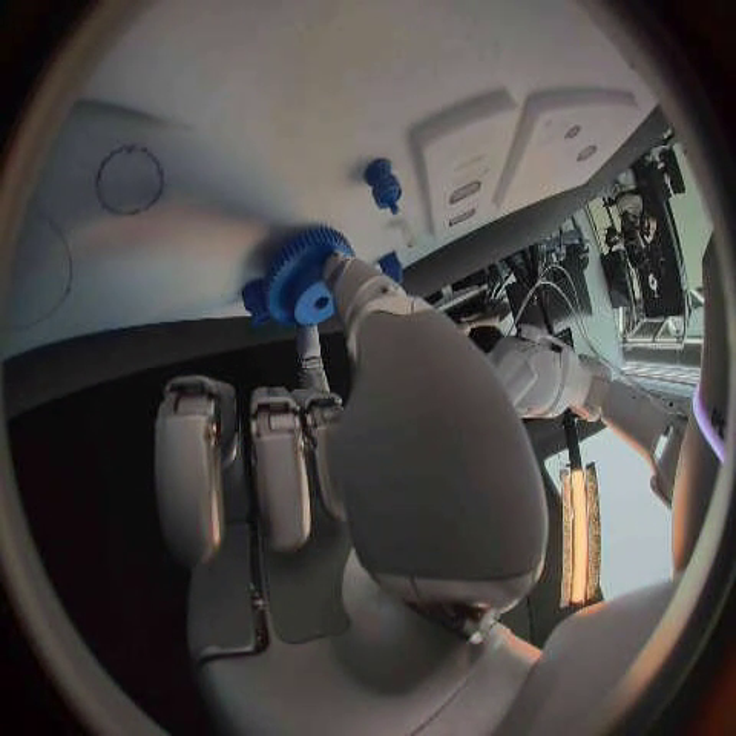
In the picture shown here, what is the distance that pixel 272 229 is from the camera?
9.0cm

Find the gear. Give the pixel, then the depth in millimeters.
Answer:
(299,276), 130 millimeters

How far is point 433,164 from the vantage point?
81 mm

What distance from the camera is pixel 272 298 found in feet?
0.392

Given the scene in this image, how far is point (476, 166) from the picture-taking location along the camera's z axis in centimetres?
8.7

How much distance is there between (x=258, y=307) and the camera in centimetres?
12.5

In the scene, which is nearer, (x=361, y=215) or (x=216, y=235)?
(x=216, y=235)

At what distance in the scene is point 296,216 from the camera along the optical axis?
9.1 centimetres

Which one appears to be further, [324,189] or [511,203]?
[511,203]

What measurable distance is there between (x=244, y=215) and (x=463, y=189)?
130 millimetres

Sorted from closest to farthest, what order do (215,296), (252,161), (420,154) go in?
(252,161)
(420,154)
(215,296)

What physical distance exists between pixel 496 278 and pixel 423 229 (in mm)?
1322

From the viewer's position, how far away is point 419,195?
11.1 centimetres

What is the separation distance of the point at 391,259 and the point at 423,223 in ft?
0.141

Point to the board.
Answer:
[230,92]

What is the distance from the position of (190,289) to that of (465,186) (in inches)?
6.92

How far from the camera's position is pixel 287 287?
0.130 metres

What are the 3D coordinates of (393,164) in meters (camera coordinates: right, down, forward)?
(0.015, -0.080, 0.082)

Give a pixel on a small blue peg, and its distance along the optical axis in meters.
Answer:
(382, 183), 0.080 meters

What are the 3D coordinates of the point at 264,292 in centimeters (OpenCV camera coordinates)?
(-6.3, -3.9, 12.1)
